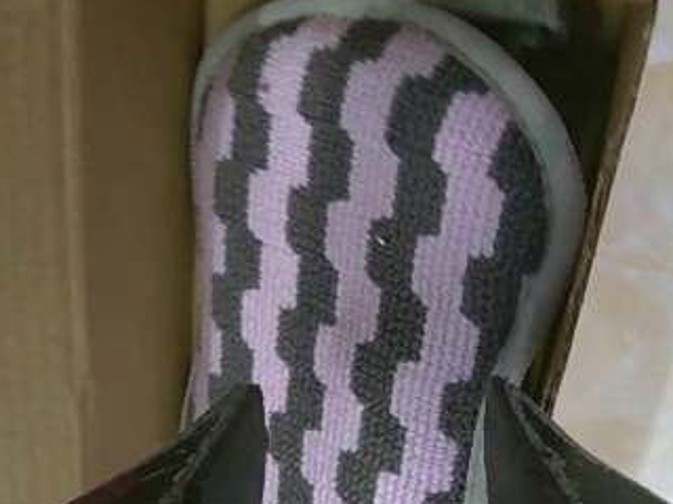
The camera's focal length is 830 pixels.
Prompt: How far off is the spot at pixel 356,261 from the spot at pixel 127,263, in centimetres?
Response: 4.9 centimetres

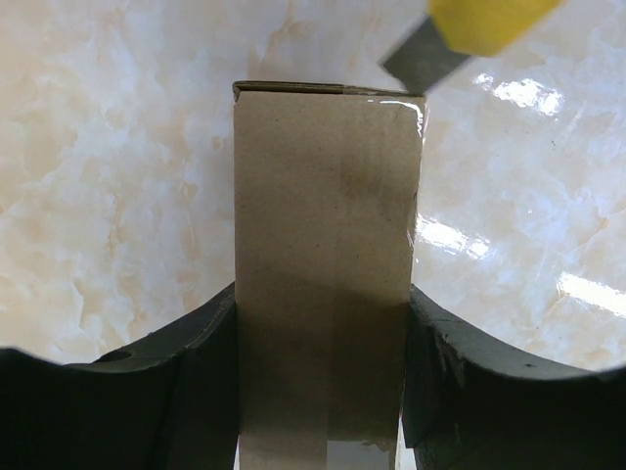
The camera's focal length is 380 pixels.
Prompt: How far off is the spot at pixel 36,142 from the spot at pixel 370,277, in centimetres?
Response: 18.4 centimetres

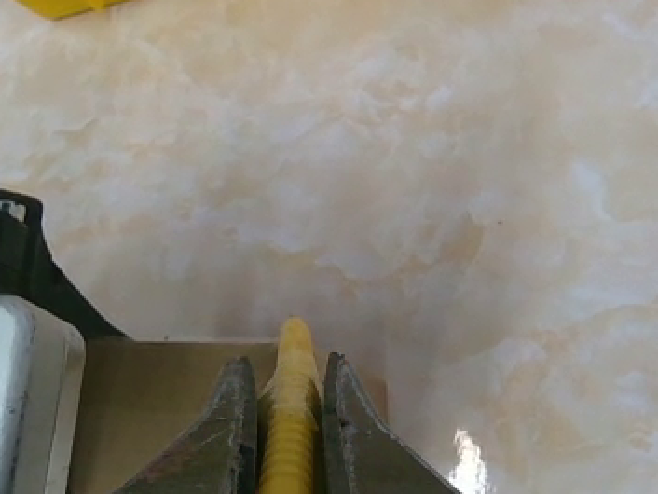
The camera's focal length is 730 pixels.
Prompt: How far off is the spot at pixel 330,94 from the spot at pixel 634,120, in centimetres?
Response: 13.1 centimetres

